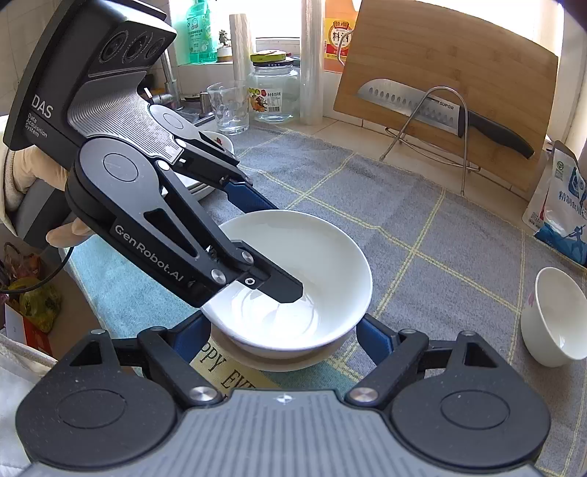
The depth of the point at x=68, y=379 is 4.9 cm.
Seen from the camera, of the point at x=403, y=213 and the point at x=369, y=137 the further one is the point at x=369, y=137.
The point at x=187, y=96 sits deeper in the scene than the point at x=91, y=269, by 39.6 cm.
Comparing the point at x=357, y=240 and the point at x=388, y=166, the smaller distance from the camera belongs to the point at x=357, y=240.
